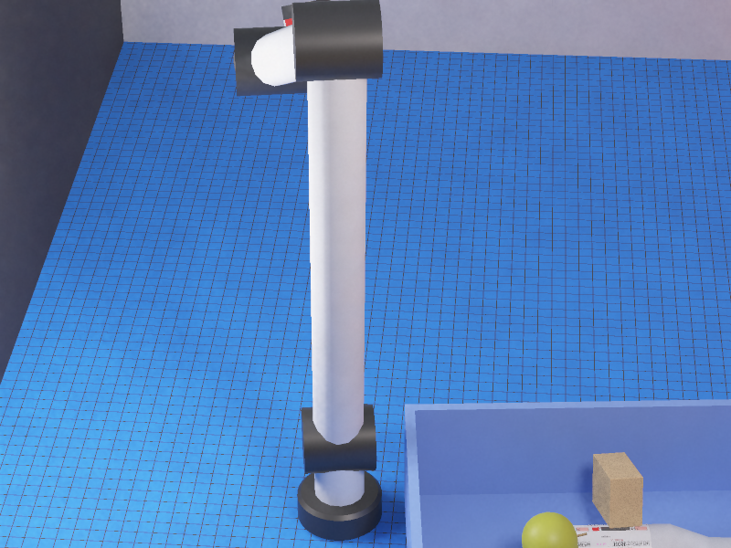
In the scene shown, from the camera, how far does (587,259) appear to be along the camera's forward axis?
2644 millimetres

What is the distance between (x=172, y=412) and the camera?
2.396 meters

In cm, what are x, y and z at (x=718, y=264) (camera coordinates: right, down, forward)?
(44.3, -1.2, 263.4)

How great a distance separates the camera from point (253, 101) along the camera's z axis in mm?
2978

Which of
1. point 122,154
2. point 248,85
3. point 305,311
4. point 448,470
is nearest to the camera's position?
point 248,85

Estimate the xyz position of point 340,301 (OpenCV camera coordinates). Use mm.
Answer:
(-24, 27, 2006)

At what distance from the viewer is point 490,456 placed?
88.17 inches

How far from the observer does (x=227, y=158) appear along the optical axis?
285.2cm

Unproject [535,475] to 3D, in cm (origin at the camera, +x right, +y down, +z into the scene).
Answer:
(18.3, 21.7, 225.6)

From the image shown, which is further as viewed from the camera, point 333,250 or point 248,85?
point 248,85

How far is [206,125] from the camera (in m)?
2.924

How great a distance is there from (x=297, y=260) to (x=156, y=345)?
241 mm

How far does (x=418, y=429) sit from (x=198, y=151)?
0.784 m

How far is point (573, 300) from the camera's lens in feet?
8.434

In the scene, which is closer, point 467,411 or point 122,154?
point 467,411

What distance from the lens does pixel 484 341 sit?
250.4 centimetres

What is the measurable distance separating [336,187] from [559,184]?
3.068 ft

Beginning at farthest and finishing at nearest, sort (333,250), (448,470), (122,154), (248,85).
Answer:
(122,154) > (448,470) > (248,85) > (333,250)

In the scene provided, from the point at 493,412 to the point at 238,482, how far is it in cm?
29.8

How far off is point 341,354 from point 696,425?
0.415 m

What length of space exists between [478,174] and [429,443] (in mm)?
668

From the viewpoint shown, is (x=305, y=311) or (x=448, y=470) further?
(x=305, y=311)

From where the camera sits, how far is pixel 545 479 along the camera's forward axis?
88.96 inches
